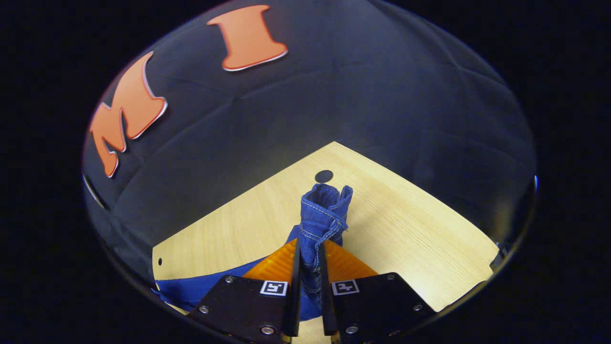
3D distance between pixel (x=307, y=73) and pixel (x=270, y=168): 32.7 cm
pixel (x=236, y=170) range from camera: 39.3 cm
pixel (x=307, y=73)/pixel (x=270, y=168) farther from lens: pixel (x=270, y=168)
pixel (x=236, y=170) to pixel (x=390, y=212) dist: 39.6 cm
